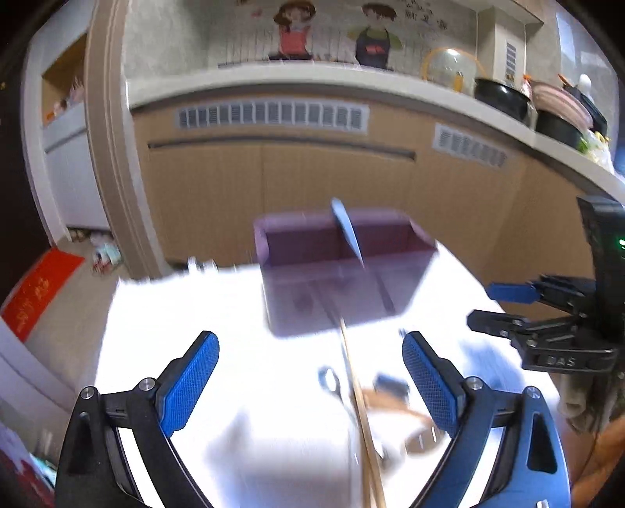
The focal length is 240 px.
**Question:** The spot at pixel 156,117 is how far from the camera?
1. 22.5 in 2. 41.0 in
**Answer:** 1. 22.5 in

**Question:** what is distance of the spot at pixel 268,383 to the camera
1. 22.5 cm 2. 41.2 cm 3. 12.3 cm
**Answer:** 1. 22.5 cm

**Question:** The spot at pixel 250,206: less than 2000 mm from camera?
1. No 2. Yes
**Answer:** 2. Yes

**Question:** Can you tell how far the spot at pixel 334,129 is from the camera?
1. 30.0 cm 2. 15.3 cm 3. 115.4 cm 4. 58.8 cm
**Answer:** 4. 58.8 cm

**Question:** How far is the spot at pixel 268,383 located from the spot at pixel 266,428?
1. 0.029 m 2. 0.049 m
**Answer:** 2. 0.049 m

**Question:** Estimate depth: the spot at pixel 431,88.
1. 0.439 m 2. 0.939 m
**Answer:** 1. 0.439 m

